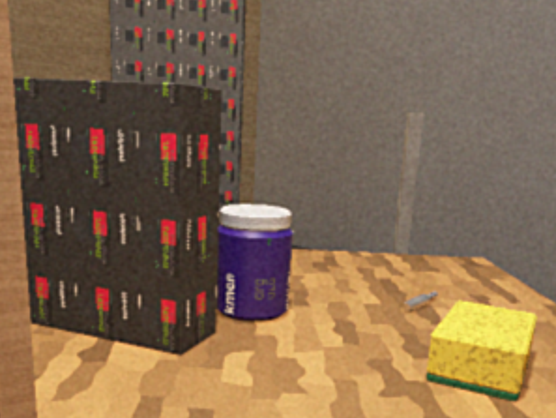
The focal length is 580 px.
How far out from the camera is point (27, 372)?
25.5 centimetres

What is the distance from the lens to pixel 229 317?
546mm

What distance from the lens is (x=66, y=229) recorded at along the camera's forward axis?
47.6 centimetres

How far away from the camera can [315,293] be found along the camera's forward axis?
25.39 inches

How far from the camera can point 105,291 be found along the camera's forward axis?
46.9 cm

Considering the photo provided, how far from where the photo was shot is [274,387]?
403 mm

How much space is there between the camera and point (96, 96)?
0.45 m

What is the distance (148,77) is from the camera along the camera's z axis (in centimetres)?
175.3
